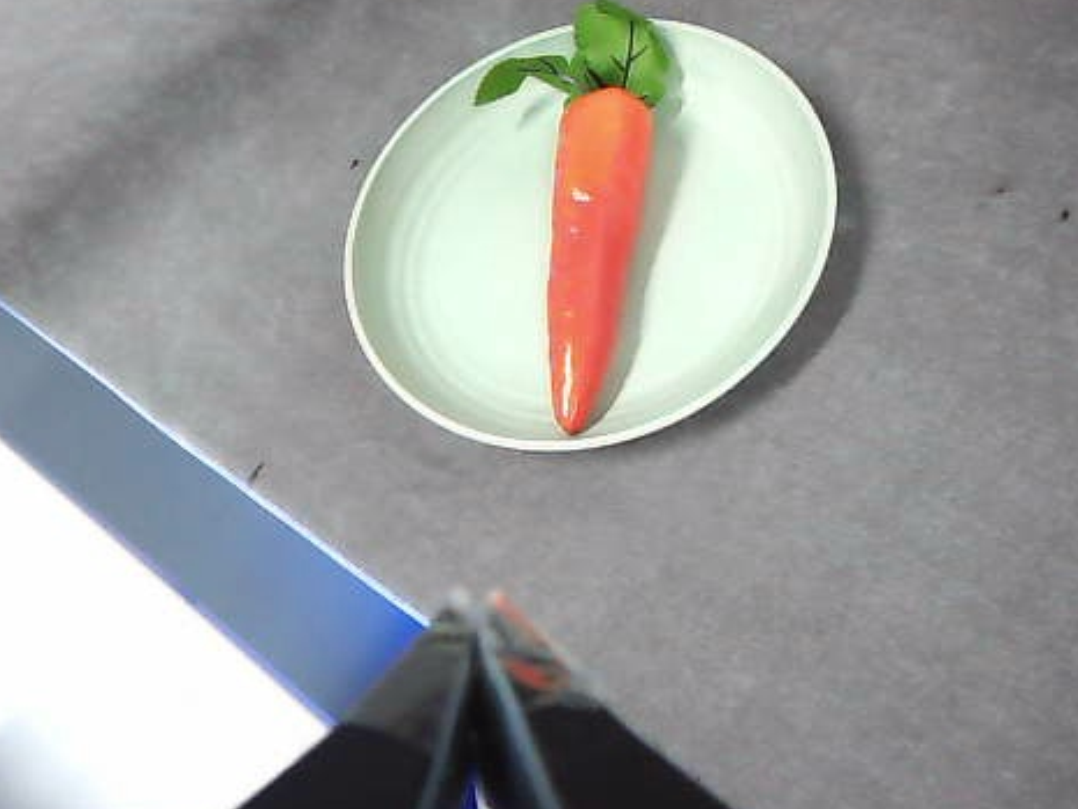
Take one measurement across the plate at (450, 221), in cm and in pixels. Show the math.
Physical size ≈ 19.7 cm
Edge pixels: (345, 253), (834, 222)
Size in pixels = √((834 - 345)² + (253 - 222)²) = 490 px
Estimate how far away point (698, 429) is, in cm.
39.5
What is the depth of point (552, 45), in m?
0.461
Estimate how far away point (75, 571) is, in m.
0.456
